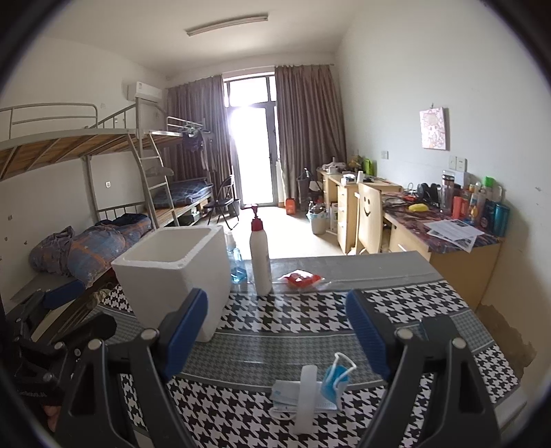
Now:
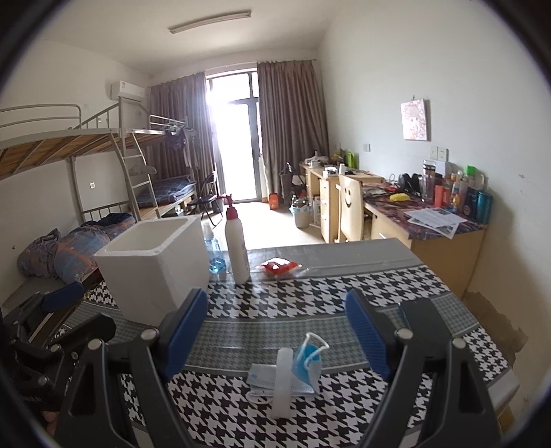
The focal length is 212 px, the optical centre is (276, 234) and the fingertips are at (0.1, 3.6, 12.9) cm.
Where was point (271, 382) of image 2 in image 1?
[295, 398]
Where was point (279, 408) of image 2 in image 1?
[301, 424]
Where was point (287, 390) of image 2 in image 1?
[310, 407]
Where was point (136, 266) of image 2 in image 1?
[157, 277]
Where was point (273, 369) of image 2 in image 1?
[297, 385]
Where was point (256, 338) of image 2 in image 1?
[279, 353]
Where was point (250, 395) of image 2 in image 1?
[273, 411]
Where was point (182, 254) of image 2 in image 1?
[205, 266]
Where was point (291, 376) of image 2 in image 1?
[316, 393]
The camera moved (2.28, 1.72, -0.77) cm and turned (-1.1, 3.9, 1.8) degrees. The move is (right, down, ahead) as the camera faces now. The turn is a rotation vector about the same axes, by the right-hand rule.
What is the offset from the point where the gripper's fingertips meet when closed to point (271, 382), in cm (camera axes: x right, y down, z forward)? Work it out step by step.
Same point in image 1: (295, 398)
Lens distortion: too large to triangulate
Depth by eye ≈ 23.2 cm
Right of the camera ≈ -0.6 cm
Down from the camera ≈ 19.6 cm
Offset = (right, down, depth) − fingertips = (-0.6, 19.6, 23.2) − (0.1, 3.6, 12.9) = (-0.7, 16.0, 10.3) cm
Between the fingers? no
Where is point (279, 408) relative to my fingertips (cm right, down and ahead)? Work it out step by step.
Same point in image 1: (301, 424)
Lens distortion: too large to triangulate
Depth by eye ≈ 19.4 cm
Right of the camera ≈ 0.3 cm
Down from the camera ≈ 21.2 cm
Offset = (right, down, depth) − fingertips = (0.3, 21.2, 19.4) − (0.1, 3.6, 12.9) = (0.2, 17.6, 6.5) cm
Between the fingers? no
